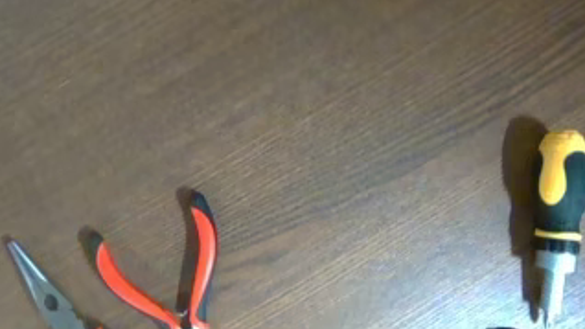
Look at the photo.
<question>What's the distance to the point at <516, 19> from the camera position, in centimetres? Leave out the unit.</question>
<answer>42.5</answer>
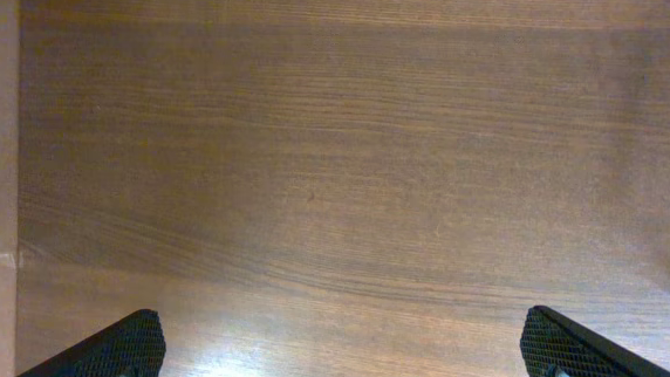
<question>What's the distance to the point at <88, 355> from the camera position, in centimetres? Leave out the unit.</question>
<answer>7.0</answer>
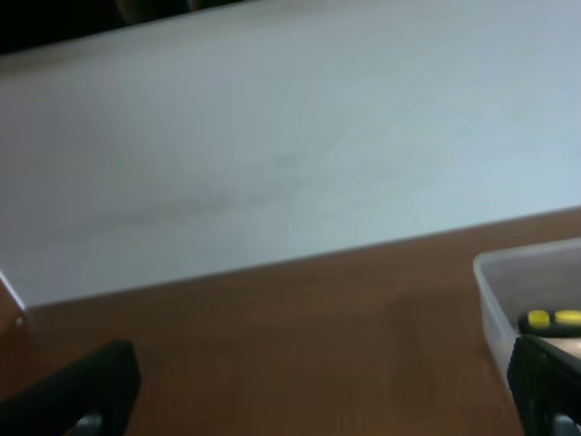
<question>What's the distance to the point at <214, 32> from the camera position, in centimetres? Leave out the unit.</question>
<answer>52.2</answer>
